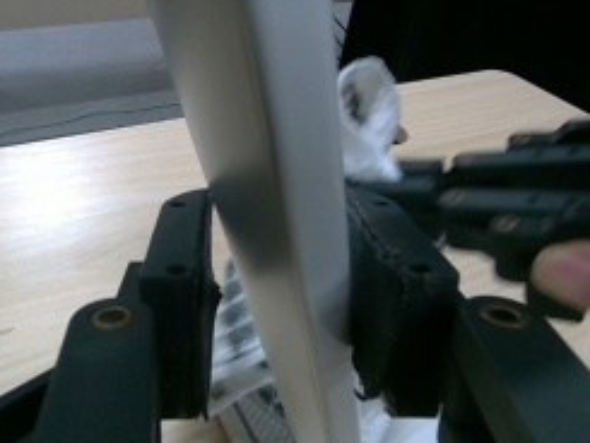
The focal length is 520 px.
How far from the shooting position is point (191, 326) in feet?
0.248

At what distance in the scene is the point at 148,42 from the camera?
88.21 inches

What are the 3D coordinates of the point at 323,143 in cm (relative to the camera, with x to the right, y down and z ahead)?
(0.3, -1.0, 6.5)

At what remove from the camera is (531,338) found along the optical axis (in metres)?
0.071

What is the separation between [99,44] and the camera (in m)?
2.172

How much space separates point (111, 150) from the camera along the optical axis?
446mm

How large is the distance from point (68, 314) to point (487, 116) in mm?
474

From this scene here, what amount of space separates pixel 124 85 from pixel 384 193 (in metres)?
1.921

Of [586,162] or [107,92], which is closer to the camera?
[586,162]

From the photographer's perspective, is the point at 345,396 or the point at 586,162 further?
the point at 586,162

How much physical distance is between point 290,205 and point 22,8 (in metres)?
1.614

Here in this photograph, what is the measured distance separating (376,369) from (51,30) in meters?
2.577

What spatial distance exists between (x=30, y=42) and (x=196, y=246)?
245.2 centimetres

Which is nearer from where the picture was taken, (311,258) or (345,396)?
(311,258)

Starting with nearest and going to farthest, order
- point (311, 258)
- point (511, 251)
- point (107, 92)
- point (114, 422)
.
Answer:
point (114, 422) < point (311, 258) < point (511, 251) < point (107, 92)

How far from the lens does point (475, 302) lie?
0.256 feet

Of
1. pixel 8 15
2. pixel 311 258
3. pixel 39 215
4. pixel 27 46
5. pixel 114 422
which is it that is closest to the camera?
pixel 114 422

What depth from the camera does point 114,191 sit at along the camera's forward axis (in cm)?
40.5

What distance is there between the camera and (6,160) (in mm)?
416

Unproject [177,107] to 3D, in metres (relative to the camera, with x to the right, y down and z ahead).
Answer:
(-0.428, -0.413, 1.834)

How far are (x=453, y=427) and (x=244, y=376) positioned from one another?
11.7 centimetres

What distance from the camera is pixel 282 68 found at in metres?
0.057

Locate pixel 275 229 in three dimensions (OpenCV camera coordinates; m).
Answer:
(-0.003, 0.001, 0.075)
